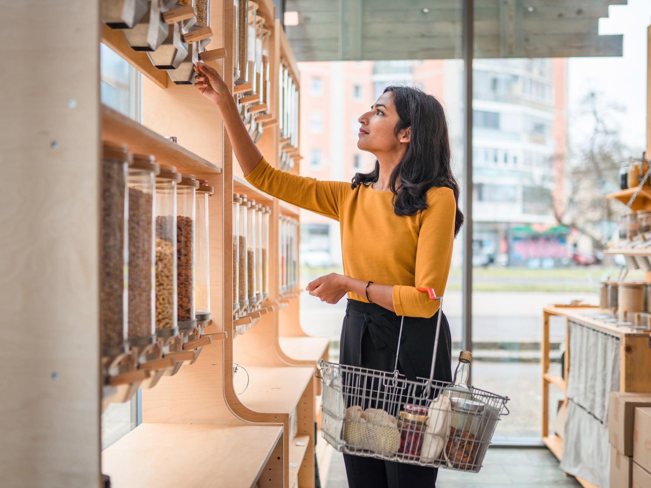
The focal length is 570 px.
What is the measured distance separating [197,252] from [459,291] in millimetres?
2770

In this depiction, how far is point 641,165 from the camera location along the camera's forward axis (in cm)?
329

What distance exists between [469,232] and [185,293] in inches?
114

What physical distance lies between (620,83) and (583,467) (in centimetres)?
242

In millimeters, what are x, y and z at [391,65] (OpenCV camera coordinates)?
(441, -1203, 3806)

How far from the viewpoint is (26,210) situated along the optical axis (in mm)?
808

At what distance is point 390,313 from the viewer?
1.58 meters

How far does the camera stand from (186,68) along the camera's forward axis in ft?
4.39

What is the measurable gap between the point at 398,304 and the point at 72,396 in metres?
0.84

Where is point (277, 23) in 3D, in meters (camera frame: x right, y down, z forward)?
(-0.21, -0.96, 2.47)

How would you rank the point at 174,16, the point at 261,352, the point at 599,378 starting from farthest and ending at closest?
the point at 599,378, the point at 261,352, the point at 174,16

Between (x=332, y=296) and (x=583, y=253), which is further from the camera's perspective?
(x=583, y=253)

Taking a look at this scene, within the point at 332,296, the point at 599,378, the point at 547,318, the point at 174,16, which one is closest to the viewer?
the point at 174,16

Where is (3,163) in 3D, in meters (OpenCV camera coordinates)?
(-0.46, -0.12, 0.81)

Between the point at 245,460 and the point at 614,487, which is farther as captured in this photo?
the point at 614,487

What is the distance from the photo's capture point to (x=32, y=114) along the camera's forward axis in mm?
808

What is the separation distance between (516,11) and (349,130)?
134cm

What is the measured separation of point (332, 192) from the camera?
5.85ft

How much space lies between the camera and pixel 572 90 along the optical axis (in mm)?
3785

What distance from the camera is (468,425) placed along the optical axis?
3.92 feet

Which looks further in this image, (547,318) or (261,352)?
(547,318)

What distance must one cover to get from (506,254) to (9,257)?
3460mm

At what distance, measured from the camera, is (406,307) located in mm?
1438
